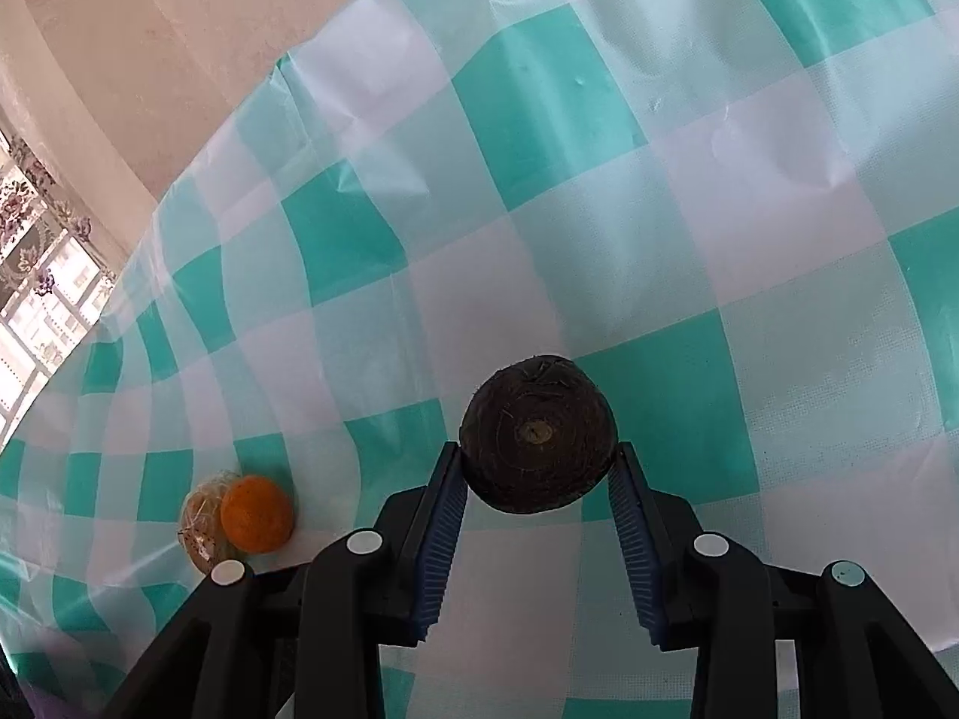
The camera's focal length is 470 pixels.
Toward the cloth at pixel (774, 137): must the dark wrinkled fruit at pixel (536, 432) shift left or right in the frame?
Right
Does the dark wrinkled fruit at pixel (536, 432) have a width smaller than 9 cm? True or false?
True
Down or up in the picture: which way must the cloth at pixel (774, 137) go to end up at the dark wrinkled fruit at pixel (536, 432)?
Down
